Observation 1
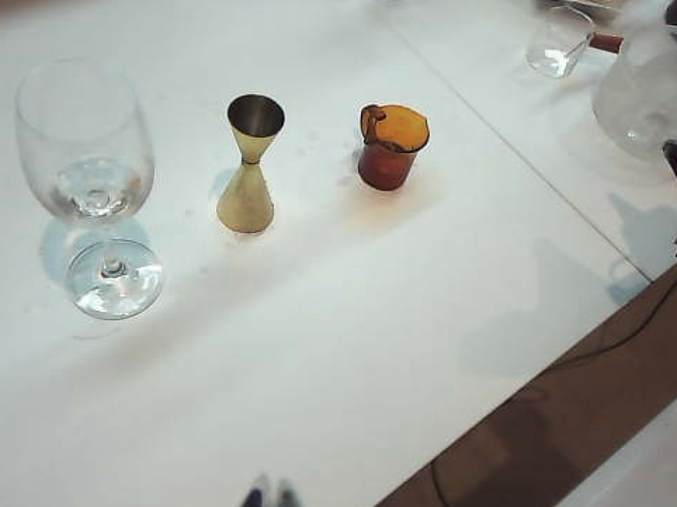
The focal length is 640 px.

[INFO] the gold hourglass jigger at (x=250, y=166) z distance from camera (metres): 0.522
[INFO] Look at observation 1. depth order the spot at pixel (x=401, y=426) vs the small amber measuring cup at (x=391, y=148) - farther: small amber measuring cup at (x=391, y=148)
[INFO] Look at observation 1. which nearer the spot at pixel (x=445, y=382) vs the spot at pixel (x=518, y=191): spot at pixel (x=445, y=382)
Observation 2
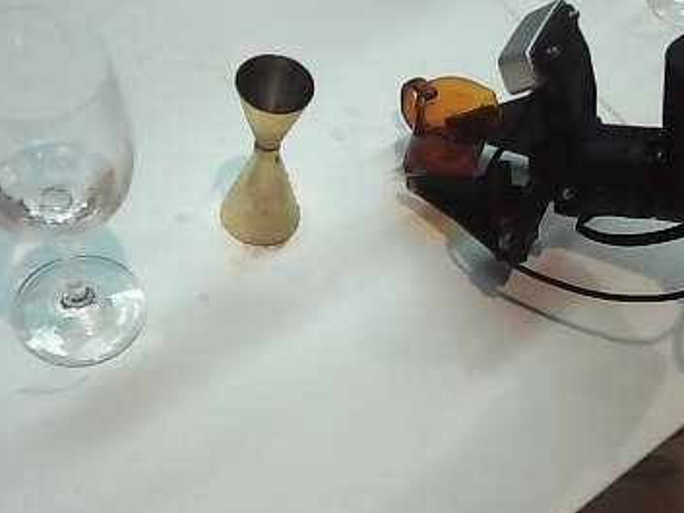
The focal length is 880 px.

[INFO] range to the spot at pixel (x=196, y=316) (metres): 0.537
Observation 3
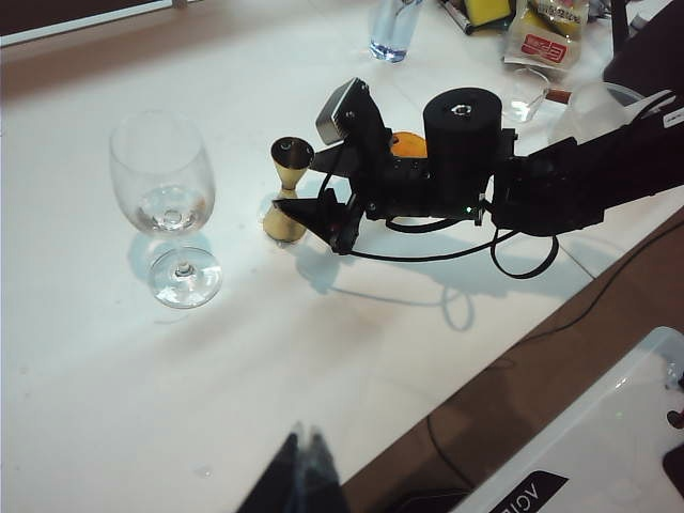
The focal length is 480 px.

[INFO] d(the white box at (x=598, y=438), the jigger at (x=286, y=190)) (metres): 0.415
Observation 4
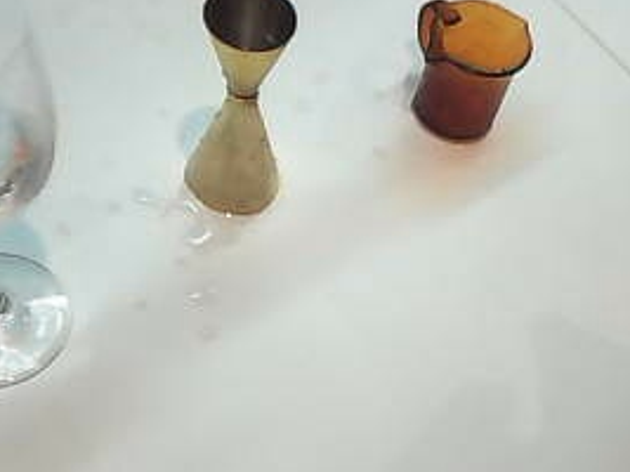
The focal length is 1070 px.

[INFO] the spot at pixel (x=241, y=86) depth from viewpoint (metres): 0.514
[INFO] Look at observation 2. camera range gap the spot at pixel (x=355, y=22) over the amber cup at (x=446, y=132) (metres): 0.112
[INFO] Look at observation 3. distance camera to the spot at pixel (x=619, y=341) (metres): 1.343
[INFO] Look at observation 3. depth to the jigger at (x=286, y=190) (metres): 0.524
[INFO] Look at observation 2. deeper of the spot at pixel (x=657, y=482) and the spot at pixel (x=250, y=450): spot at pixel (x=657, y=482)
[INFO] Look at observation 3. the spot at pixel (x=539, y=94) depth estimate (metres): 0.787
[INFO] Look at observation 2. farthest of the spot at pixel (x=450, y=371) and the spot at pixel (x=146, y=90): spot at pixel (x=146, y=90)
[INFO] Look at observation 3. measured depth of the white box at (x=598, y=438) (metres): 0.503
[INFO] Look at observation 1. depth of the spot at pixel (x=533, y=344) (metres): 0.559
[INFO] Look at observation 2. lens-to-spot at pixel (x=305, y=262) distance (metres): 0.569
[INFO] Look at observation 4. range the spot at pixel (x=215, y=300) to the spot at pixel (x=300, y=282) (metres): 0.047
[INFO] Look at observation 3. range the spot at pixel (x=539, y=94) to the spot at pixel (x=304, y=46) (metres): 0.386
